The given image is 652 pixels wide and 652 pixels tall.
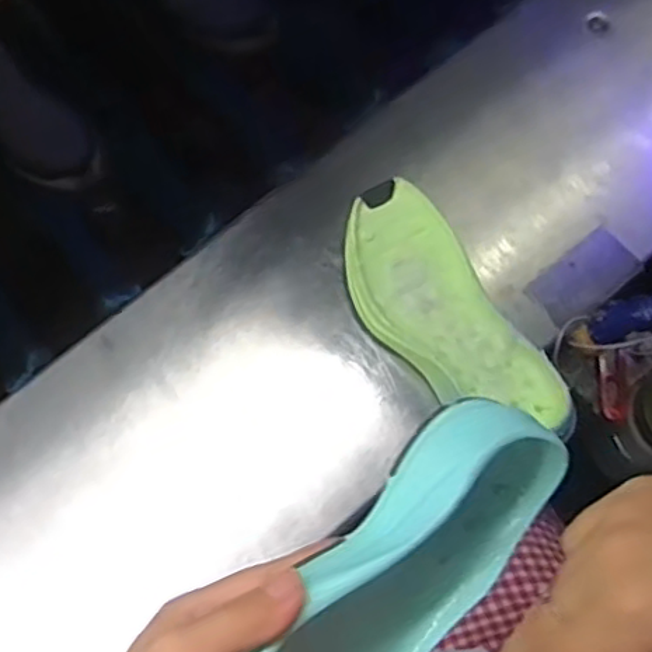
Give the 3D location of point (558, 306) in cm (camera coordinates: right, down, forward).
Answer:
(17.6, -1.3, 62.4)

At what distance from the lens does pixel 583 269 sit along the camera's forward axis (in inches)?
25.09

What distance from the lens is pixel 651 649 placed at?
0.739ft

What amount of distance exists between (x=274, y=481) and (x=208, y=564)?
7.6cm

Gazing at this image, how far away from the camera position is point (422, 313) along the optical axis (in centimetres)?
60.2

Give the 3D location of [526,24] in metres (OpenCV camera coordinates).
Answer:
(0.175, -0.267, 0.746)

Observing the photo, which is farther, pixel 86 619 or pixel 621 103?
pixel 621 103

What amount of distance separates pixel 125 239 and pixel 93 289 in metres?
0.096

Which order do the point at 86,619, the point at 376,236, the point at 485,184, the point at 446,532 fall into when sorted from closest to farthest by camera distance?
1. the point at 446,532
2. the point at 86,619
3. the point at 376,236
4. the point at 485,184

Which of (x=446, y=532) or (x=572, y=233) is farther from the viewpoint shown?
(x=572, y=233)

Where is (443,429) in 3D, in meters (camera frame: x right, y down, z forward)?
(0.049, 0.046, 0.341)

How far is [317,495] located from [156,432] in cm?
12.9

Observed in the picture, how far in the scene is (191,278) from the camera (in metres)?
0.623

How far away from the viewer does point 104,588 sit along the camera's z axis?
0.537 meters

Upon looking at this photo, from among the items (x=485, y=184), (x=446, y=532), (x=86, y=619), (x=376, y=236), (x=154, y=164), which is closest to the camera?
(x=446, y=532)

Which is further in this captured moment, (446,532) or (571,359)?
(571,359)

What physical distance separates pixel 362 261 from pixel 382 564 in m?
0.323

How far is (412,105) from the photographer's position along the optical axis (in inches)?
26.63

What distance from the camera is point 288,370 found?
0.585m

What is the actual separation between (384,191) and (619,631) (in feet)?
1.379

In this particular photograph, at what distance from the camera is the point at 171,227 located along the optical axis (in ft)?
2.488

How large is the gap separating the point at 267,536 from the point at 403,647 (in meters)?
0.231

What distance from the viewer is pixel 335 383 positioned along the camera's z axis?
0.576 metres
